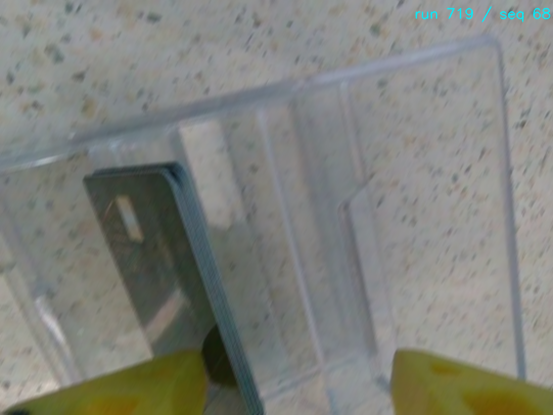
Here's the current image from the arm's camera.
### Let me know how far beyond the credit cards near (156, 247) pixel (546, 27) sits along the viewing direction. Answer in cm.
7.8

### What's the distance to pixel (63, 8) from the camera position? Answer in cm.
10.9

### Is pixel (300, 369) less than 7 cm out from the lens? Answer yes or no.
no

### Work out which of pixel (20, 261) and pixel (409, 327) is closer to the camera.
pixel (20, 261)

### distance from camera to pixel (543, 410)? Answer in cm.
6.0

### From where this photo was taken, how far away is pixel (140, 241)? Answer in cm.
9.6

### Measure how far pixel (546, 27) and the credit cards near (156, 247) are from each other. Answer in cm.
18.2

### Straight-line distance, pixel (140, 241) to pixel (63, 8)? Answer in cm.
6.7

